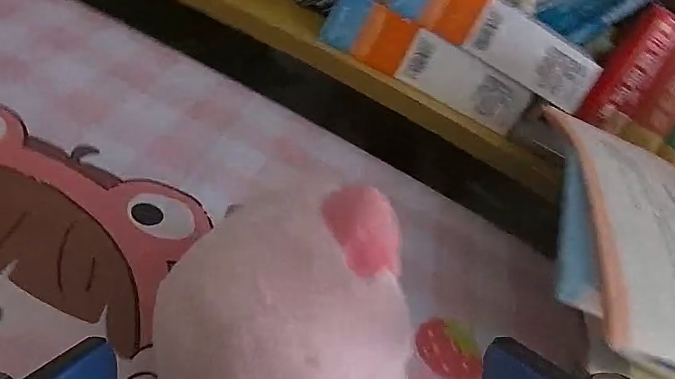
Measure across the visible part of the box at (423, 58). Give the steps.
Actual size ~ 14.2 cm
Endpoints: (332, 6), (520, 114)
Size in pixels = sqrt((520 - 332)**2 + (114 - 6)**2) = 217 px
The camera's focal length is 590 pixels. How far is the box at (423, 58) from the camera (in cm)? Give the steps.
Distance from the camera = focal length * actual size / size in pixels = 590 * 14.2 / 217 = 38.6 cm
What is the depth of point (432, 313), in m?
0.266
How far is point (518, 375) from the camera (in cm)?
11.3
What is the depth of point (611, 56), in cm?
37.7
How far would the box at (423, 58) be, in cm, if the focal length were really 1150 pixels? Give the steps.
Distance from the camera = focal length * actual size / size in pixels = 1150 * 14.2 / 217 = 75.3 cm
